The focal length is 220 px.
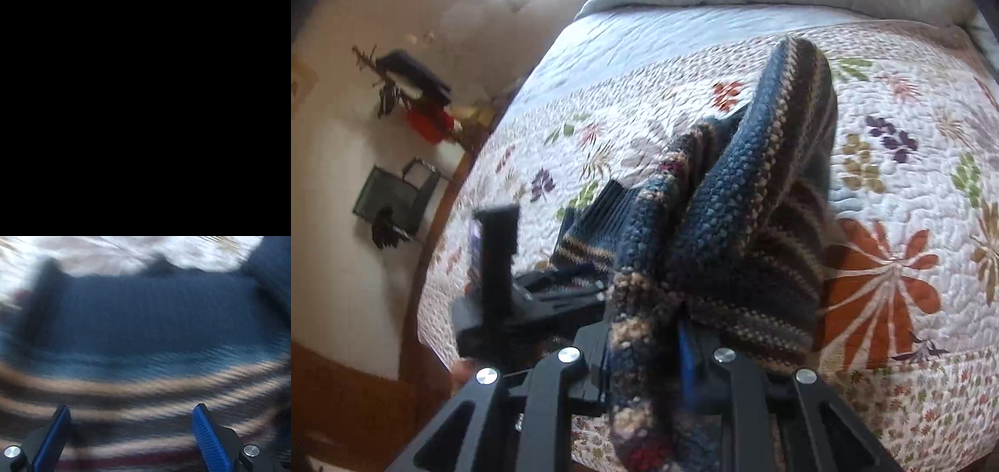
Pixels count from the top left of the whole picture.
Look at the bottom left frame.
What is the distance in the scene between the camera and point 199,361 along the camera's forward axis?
5.79 inches

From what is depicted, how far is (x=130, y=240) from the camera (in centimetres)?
23.4

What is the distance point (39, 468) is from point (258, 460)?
0.259 ft

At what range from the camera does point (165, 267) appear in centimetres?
21.2

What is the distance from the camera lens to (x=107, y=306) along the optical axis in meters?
0.16

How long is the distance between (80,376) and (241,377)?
108 mm

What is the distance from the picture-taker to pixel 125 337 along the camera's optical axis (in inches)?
5.77

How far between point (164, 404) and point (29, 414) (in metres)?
0.08

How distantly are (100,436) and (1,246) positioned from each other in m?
0.22

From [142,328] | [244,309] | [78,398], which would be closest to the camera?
[78,398]

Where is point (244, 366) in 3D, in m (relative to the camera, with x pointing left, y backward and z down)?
(-0.071, -0.150, 0.009)

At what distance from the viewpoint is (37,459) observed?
0.07m

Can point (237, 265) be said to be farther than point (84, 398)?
Yes

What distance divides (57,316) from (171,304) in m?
0.08

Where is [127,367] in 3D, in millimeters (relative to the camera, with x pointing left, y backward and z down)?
(11, -136, 8)

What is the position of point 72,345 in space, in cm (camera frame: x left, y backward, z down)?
(4.7, -13.7, -0.5)

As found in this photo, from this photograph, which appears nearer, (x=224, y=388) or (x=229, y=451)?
(x=229, y=451)

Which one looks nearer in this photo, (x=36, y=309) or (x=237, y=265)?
(x=36, y=309)

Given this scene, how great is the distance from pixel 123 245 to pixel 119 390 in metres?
0.17

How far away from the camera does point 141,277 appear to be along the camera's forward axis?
181mm

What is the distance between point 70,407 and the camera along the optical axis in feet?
0.39

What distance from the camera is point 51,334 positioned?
13.6cm

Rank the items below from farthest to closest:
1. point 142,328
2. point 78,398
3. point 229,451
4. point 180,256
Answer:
1. point 180,256
2. point 142,328
3. point 78,398
4. point 229,451
